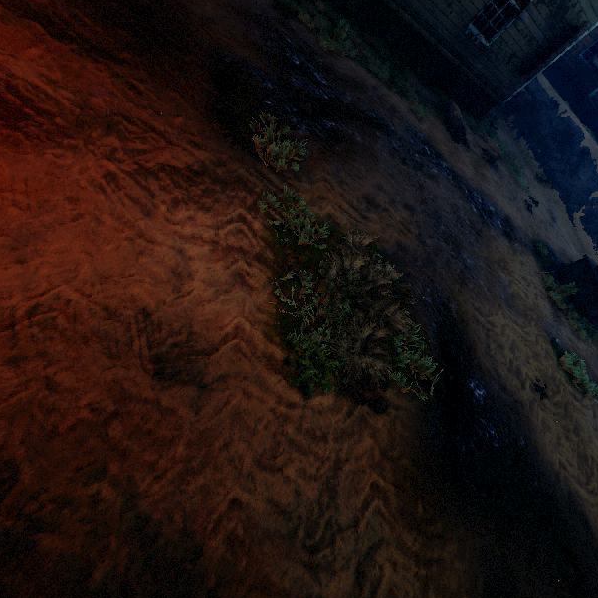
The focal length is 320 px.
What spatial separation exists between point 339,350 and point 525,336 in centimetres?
521

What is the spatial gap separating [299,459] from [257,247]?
219 cm

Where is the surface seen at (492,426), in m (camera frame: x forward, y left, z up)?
(4.62, -2.77, -1.82)

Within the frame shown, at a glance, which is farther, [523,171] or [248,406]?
[523,171]

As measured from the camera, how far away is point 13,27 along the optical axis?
120 inches

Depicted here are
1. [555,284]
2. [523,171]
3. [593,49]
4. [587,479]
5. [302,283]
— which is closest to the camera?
[302,283]

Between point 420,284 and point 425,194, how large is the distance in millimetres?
2989

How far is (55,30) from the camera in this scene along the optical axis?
131 inches

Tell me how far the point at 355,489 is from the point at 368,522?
0.90 feet

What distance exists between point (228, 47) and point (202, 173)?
3.04 m

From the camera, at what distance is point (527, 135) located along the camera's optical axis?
17.4 m

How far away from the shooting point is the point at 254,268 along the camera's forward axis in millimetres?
3450

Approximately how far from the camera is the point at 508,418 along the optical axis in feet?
16.2

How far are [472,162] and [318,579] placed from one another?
38.7 feet

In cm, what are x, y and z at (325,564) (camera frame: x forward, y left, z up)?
(259, -21, -212)

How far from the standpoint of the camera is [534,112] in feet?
58.2

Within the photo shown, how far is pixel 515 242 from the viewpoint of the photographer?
9.34 m

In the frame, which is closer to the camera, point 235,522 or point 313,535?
point 235,522

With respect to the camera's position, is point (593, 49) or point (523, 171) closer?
point (523, 171)

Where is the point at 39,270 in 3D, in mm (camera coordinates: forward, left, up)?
(2329, 1906, 214)

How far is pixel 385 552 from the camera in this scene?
113 inches

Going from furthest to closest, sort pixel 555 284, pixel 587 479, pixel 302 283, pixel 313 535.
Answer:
pixel 555 284
pixel 587 479
pixel 302 283
pixel 313 535

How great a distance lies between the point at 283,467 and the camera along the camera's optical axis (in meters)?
2.73
